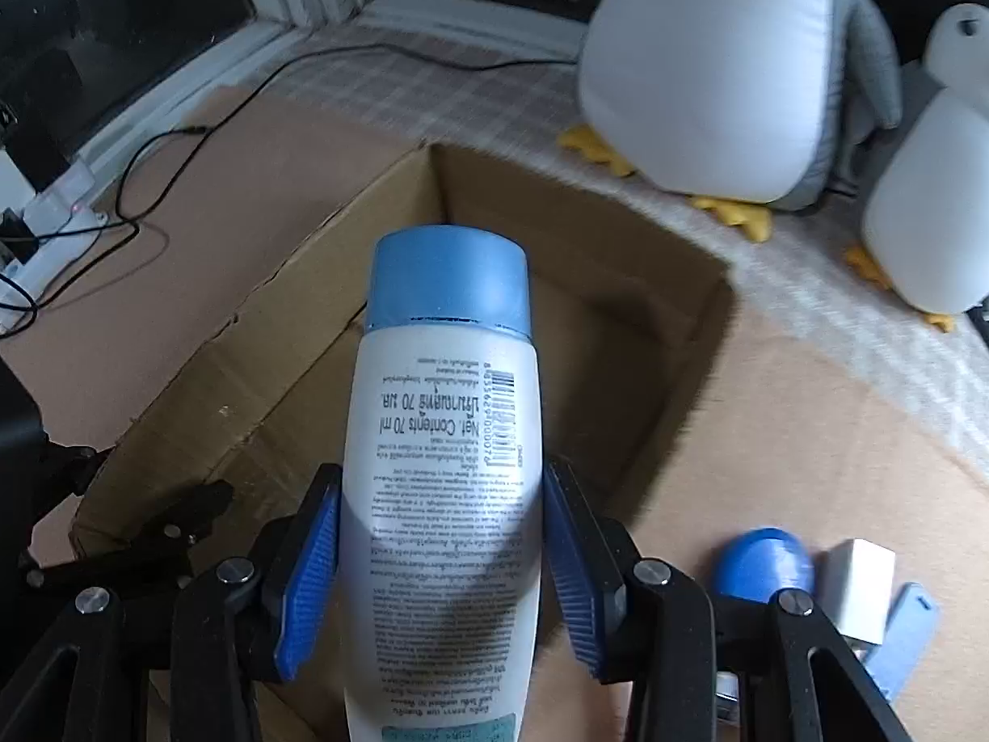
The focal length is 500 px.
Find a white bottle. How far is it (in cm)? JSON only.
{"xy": [441, 521], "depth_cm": 9.9}
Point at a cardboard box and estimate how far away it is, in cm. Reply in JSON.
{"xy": [634, 306], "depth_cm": 22.9}
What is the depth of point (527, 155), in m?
0.318
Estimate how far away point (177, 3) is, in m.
0.371
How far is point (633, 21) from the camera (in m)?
0.219
